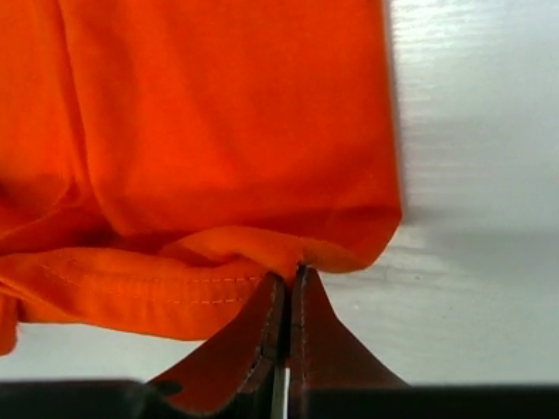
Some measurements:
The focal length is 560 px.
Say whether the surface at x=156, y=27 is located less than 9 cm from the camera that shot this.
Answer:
No.
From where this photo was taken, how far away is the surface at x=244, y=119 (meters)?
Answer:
That's 0.207 m.
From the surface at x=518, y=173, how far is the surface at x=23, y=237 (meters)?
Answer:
Around 0.187 m.
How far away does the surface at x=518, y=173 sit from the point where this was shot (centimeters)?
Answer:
I'd say 17.2 cm.
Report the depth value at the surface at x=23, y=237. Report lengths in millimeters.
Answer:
227 mm from the camera.
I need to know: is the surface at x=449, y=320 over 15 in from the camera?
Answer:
No.
